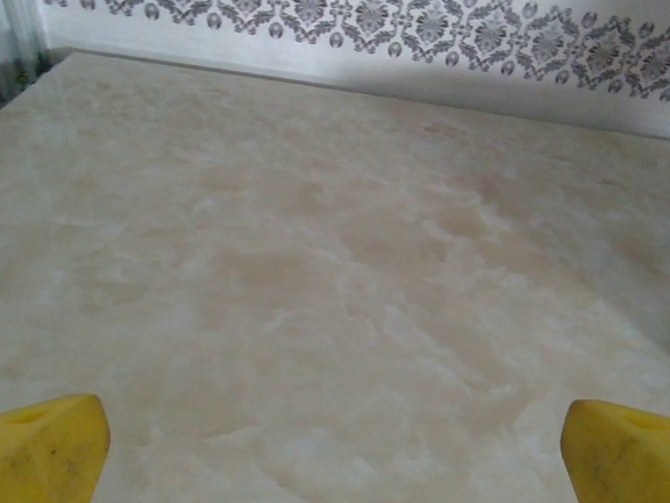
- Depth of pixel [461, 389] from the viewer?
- ~224 mm
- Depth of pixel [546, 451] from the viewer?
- ~206 mm
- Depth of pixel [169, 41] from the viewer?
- ~454 mm
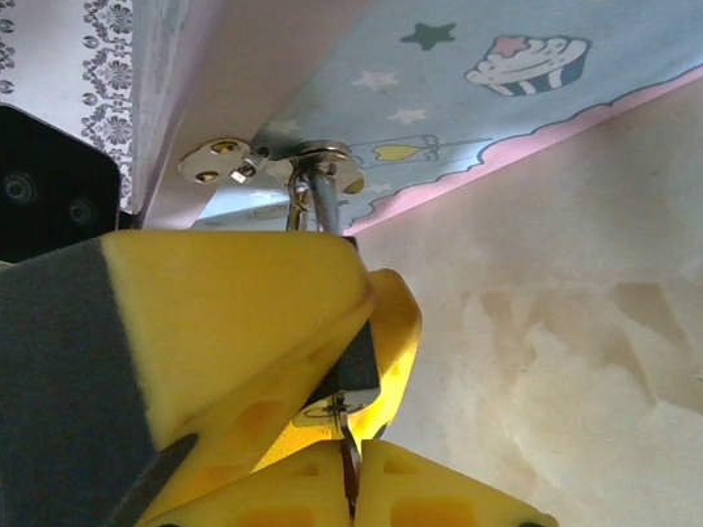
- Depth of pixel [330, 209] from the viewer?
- ~100 mm
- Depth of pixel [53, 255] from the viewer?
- ~79 mm
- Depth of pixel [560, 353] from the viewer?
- ~105 mm
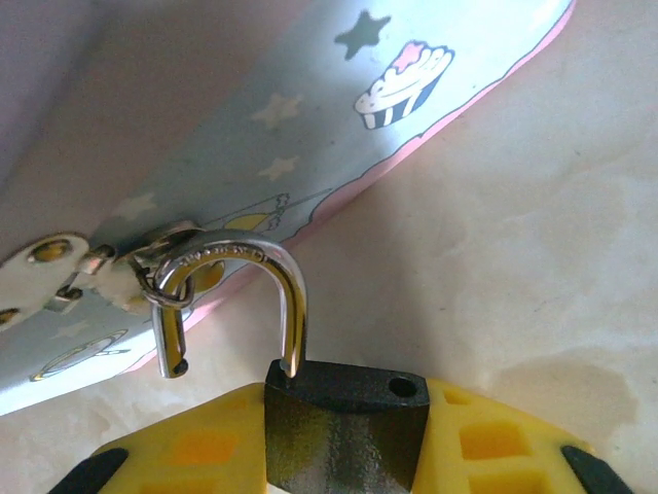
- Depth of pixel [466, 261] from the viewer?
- ~88 mm
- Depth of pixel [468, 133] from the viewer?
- ~86 mm
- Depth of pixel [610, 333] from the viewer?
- ~76 mm
